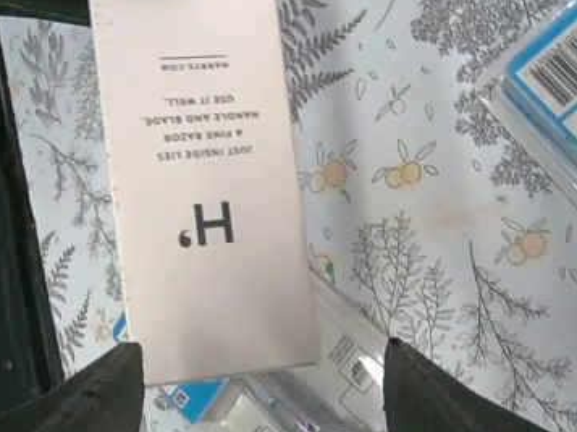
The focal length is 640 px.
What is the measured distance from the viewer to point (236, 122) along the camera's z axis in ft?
0.62

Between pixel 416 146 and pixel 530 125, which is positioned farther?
pixel 416 146

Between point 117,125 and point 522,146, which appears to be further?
point 522,146

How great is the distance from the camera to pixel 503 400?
259 millimetres

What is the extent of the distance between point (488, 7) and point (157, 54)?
0.536 feet

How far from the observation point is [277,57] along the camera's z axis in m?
0.20

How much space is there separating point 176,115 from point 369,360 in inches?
6.02

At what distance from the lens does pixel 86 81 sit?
0.39m

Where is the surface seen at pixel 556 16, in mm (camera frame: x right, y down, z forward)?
(102, -75, 251)

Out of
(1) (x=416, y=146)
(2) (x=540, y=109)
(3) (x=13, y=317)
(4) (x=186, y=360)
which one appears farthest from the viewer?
(3) (x=13, y=317)

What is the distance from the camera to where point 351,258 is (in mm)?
297

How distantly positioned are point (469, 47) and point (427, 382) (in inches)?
8.19

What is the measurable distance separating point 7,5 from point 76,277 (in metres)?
0.20

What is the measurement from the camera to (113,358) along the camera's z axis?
12.9cm

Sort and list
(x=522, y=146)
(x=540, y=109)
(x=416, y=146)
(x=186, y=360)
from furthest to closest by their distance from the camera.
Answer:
(x=416, y=146) → (x=522, y=146) → (x=540, y=109) → (x=186, y=360)

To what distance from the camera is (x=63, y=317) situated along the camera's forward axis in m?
0.37

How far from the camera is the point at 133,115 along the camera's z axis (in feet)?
0.60

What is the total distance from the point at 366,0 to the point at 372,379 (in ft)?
0.58

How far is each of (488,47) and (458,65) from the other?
14mm

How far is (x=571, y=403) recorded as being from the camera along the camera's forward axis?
24.8 cm

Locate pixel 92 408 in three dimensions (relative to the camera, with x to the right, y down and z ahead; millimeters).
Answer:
(-33, 32, 103)

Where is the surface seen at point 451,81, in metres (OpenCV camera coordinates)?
(0.071, -0.058, 0.287)

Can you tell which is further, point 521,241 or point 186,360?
point 521,241
